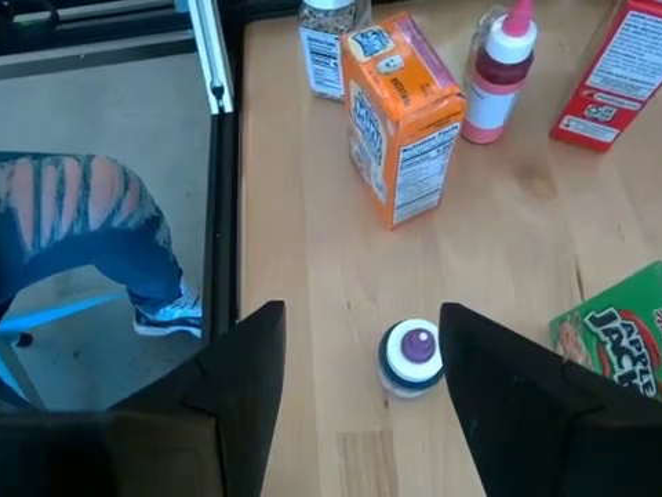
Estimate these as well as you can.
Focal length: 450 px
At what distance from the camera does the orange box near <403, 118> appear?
0.220 m
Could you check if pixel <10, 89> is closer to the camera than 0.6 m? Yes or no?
No
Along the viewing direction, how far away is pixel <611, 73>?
0.275 m
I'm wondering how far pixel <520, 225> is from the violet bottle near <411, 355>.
0.172 m
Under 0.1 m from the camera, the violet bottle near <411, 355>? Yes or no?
No
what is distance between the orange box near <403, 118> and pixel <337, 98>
0.168 m
